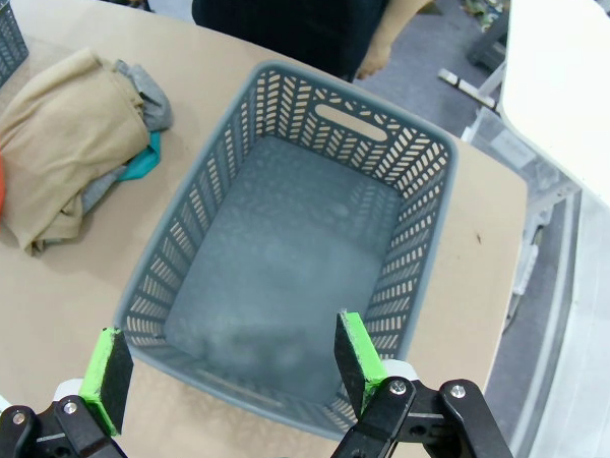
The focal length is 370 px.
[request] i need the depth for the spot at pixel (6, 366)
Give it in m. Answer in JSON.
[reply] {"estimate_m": 0.312}
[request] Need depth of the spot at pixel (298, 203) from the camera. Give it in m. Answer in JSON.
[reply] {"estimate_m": 0.425}
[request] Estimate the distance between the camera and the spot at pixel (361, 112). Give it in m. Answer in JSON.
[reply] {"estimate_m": 0.362}
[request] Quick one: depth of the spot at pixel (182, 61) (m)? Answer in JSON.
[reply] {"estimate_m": 0.475}
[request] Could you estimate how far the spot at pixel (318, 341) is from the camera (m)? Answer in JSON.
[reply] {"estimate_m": 0.377}
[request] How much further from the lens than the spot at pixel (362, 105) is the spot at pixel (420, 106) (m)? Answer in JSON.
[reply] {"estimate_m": 1.277}
